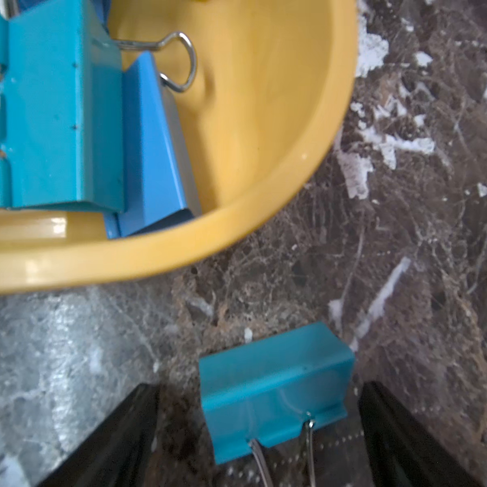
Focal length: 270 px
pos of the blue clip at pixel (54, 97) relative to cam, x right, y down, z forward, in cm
(-5.3, -3.6, 7.3)
